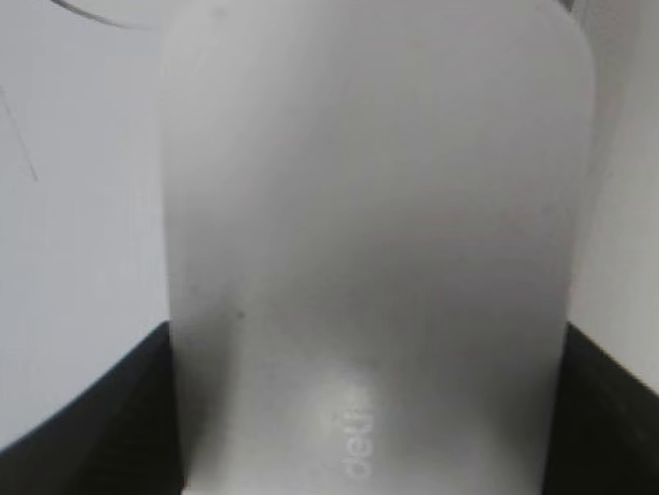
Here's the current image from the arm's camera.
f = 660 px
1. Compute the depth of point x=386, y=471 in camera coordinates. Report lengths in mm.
105 millimetres
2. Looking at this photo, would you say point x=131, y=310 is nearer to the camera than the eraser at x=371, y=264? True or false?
false
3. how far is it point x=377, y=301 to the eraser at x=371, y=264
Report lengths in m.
0.006 metres
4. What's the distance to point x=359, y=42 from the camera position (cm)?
9.0 centimetres
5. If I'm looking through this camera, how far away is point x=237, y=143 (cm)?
9.4 centimetres
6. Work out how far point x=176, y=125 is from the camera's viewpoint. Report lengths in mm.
95 millimetres
